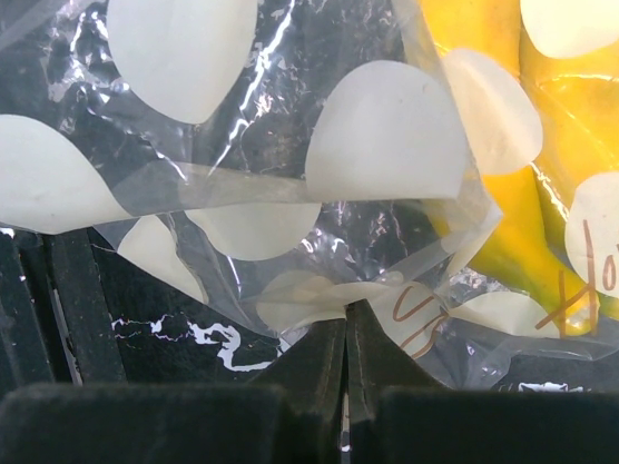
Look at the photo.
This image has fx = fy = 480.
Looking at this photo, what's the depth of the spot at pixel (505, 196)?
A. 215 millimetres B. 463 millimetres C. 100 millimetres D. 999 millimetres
C. 100 millimetres
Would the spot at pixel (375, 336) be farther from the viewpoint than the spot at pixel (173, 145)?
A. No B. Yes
B. Yes
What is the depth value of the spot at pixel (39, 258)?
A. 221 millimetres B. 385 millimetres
A. 221 millimetres
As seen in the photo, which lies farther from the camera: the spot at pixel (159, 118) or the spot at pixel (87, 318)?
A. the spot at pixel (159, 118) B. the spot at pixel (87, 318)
B. the spot at pixel (87, 318)
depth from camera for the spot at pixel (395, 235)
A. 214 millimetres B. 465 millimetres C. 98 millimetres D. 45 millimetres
C. 98 millimetres
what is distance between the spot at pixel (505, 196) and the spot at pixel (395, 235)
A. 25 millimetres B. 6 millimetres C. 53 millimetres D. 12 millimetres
A. 25 millimetres
